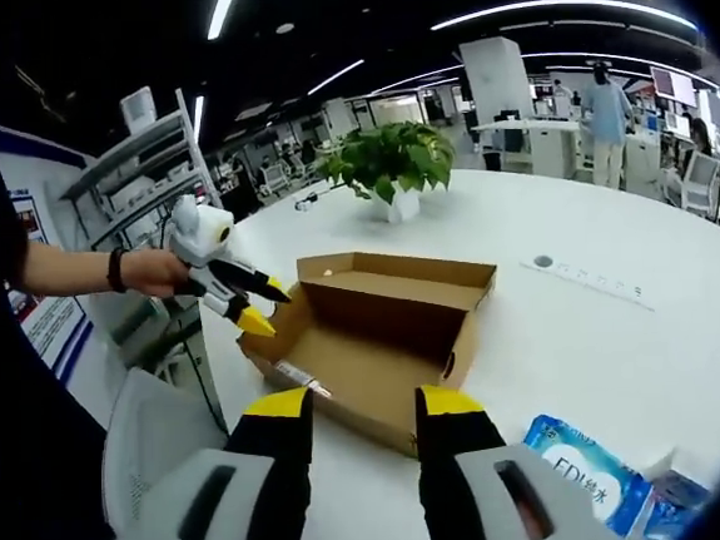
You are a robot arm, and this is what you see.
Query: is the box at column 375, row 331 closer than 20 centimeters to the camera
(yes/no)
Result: No
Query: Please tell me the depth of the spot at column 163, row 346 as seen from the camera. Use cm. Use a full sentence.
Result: From the viewpoint of this photo, the spot at column 163, row 346 is 157.6 centimeters away.
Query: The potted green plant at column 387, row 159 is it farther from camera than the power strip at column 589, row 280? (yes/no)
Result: Yes
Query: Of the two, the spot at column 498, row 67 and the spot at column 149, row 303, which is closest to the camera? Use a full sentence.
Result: Comparing how far the spot at column 498, row 67 and the spot at column 149, row 303 are from the camera, the nearer is the spot at column 149, row 303.
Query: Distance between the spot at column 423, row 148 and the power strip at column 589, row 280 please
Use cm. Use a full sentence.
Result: distance from the spot at column 423, row 148 to the power strip at column 589, row 280 is roughly 48.6 centimeters
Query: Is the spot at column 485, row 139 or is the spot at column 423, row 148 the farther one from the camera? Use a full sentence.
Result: Of the two, the spot at column 485, row 139 and the spot at column 423, row 148, the farther is the spot at column 485, row 139.
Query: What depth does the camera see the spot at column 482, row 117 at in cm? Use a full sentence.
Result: Relative to the camera, the spot at column 482, row 117 sits at a depth of 411.0 centimeters.
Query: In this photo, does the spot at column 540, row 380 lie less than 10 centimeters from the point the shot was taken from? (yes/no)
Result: No
